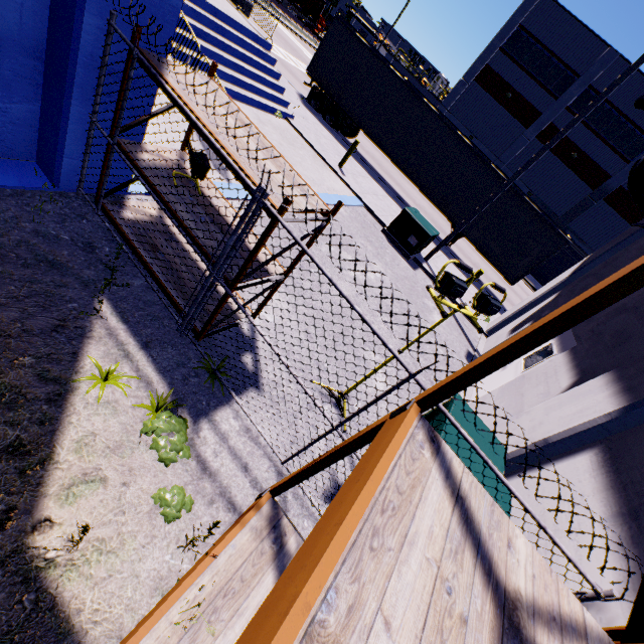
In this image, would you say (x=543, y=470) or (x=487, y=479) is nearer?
(x=487, y=479)

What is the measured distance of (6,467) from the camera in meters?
2.46

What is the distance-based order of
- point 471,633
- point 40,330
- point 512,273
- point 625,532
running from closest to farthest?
point 471,633 → point 625,532 → point 40,330 → point 512,273

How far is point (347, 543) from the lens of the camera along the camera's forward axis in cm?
129

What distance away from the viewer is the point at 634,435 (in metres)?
3.30

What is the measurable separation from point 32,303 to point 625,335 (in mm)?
7904

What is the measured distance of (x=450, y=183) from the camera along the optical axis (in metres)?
15.1

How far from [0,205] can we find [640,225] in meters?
13.3

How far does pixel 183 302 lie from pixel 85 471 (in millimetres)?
2205

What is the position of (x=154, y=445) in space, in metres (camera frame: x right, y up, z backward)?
(-1.59, -1.17, -3.06)

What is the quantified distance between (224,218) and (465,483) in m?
3.99

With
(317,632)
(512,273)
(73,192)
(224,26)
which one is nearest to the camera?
(317,632)

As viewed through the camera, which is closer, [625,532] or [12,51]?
[625,532]

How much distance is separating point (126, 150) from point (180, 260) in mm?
1468

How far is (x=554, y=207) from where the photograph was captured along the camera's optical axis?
1176 inches

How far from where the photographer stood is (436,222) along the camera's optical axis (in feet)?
65.9

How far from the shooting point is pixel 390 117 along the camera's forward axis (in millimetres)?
15625

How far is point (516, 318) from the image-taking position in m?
10.7

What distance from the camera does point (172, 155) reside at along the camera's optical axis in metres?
4.51

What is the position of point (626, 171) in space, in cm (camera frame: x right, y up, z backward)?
(2523, 1247, -2669)

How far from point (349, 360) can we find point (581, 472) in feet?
11.3

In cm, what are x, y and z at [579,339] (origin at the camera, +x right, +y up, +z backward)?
(485, -33, -607)
